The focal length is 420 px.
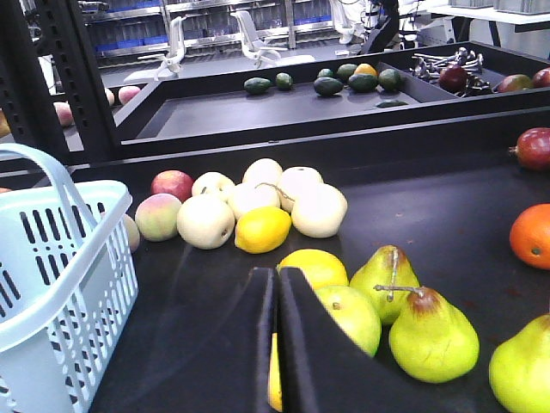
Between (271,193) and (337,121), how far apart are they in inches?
13.48

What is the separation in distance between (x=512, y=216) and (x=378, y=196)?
0.20m

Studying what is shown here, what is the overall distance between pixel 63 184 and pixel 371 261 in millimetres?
314

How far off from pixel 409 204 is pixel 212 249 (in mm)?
330

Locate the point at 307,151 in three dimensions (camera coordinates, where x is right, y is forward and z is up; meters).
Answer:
(0.069, 0.851, 0.087)

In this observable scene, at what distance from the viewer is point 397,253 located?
1.457 feet

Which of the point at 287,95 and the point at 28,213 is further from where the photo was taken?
the point at 287,95

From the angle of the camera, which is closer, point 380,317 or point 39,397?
point 39,397

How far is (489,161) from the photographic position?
2.677ft

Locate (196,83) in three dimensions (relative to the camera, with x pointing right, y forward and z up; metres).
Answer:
(-0.289, 1.615, 0.419)

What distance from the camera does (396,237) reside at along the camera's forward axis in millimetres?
625

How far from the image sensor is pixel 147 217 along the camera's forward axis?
0.67 metres

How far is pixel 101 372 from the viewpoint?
44.0 centimetres

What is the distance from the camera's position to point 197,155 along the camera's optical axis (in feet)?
2.79

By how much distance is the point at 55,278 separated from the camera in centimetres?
58.5

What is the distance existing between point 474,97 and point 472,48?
0.72 m

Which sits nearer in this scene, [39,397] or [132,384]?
[39,397]

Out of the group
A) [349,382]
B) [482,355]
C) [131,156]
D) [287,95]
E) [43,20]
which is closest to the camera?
[349,382]

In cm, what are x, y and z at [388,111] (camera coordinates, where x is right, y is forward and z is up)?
(25.3, 93.7, 18.3)

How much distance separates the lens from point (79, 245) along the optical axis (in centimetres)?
39.3

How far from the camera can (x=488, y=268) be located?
53.7 cm

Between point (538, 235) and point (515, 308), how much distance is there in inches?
3.68

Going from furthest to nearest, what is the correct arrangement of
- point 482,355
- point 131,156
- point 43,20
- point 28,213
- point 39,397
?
point 131,156
point 43,20
point 28,213
point 482,355
point 39,397
